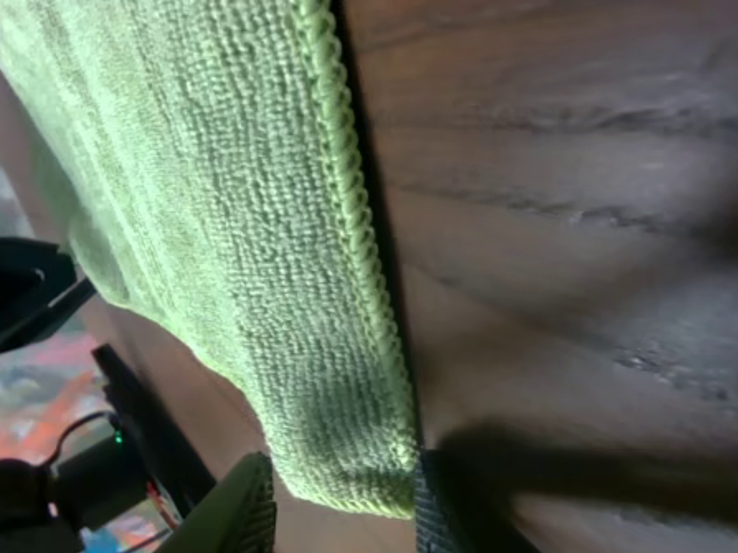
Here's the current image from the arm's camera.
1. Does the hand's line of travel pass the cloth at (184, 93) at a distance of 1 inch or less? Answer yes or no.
no
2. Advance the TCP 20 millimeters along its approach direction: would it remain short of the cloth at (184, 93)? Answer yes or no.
no
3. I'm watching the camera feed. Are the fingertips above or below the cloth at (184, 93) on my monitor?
below
